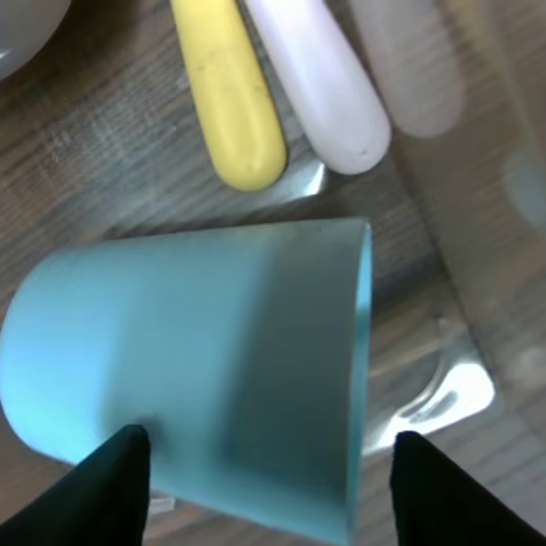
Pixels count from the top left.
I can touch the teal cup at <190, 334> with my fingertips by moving 0.017 m left, 0.014 m up and 0.018 m forward.
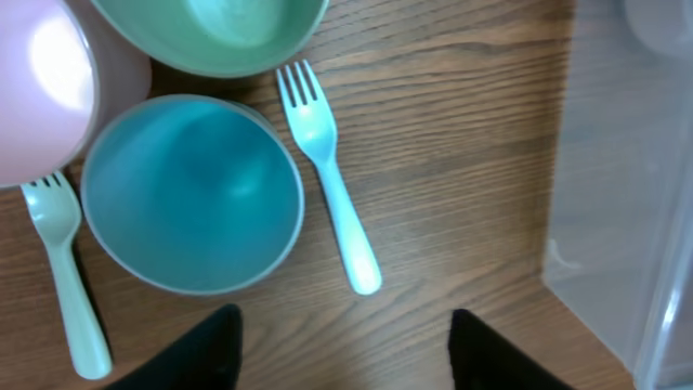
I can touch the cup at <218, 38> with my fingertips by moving 0.066 m left, 0.066 m up and 0.125 m forward.
